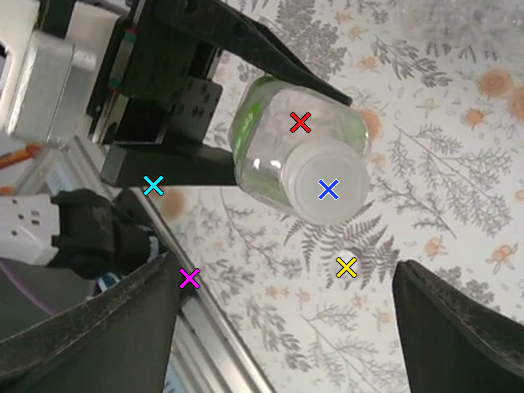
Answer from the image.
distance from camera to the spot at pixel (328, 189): 20 centimetres
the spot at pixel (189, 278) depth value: 64 centimetres
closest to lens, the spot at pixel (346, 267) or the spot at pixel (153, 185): the spot at pixel (153, 185)
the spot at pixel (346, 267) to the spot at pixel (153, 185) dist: 29 centimetres
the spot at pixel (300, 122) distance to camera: 23 centimetres
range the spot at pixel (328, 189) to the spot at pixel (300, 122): 5 centimetres
